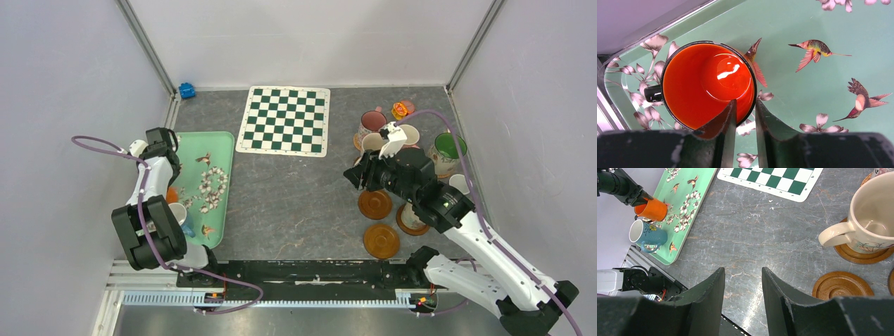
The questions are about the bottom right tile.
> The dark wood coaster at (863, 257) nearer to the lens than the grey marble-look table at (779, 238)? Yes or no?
yes
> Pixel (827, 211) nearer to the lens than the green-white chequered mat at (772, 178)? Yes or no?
yes
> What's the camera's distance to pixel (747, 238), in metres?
0.439
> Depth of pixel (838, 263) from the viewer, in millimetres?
327
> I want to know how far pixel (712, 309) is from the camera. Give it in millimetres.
88
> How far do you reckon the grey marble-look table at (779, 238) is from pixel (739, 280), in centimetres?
15.9
